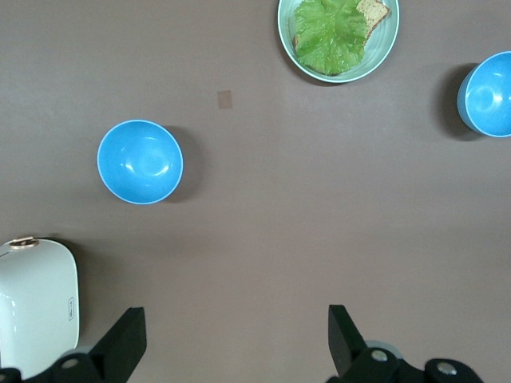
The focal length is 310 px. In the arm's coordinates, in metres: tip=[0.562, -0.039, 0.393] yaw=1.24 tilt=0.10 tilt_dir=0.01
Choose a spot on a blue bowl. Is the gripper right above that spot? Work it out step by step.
Blue bowl: pixel (139, 155)
Spot straight below the gripper: (244, 189)
Error right in the picture ≈ -0.178 m
Error up in the picture ≈ 0.067 m
Picture right, in the arm's axes = (cos(yaw), sin(yaw)) = (cos(1.24), sin(1.24)) = (0.325, 0.946)
Picture up, in the arm's axes = (-sin(yaw), cos(yaw)) = (-0.946, 0.325)
Move = error right * picture right + error up * picture up = -0.178 * (0.325, 0.946) + 0.067 * (-0.946, 0.325) = (-0.121, -0.147) m
New position = tip + move = (0.562, -0.039) + (-0.121, -0.147) = (0.441, -0.186) m
Length of the move = sqrt((-0.121)^2 + (-0.147)^2) = 0.190 m
Lined up (within 0.02 m)? 0.190 >= 0.02, so no
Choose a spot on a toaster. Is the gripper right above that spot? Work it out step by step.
Toaster: pixel (40, 310)
Spot straight below the gripper: (244, 189)
Error right in the picture ≈ -0.310 m
Error up in the picture ≈ -0.156 m
Picture right, in the arm's axes = (cos(yaw), sin(yaw)) = (cos(1.24), sin(1.24)) = (0.325, 0.946)
Picture up, in the arm's axes = (-sin(yaw), cos(yaw)) = (-0.946, 0.325)
Move = error right * picture right + error up * picture up = -0.310 * (0.325, 0.946) + (-0.156) * (-0.946, 0.325) = (0.047, -0.344) m
New position = tip + move = (0.562, -0.039) + (0.047, -0.344) = (0.609, -0.383) m
Length of the move = sqrt(0.047^2 + (-0.344)^2) = 0.347 m
Lined up (within 0.02 m)? 0.347 >= 0.02, so no
